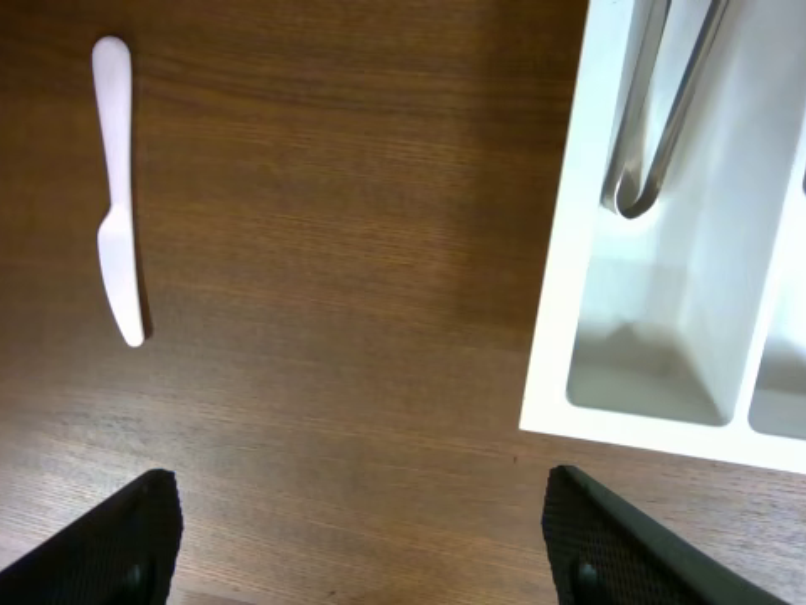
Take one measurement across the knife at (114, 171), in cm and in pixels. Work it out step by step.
Actual size ≈ 17.0 cm
Opposite edges: (108, 37), (123, 334)
Size in the image = √((123 - 108)² + (334 - 37)²) = 297 px
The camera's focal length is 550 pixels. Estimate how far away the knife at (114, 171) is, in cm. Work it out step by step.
Distance from the camera = focal length · actual size / size in the image = 550 · 17.0 / 297 = 31.5 cm
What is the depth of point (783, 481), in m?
0.284
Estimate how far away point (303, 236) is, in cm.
30.6
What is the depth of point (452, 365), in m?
0.303
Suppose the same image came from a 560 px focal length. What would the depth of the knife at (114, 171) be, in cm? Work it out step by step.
Distance from the camera = focal length · actual size / size in the image = 560 · 17.0 / 297 = 32.1 cm
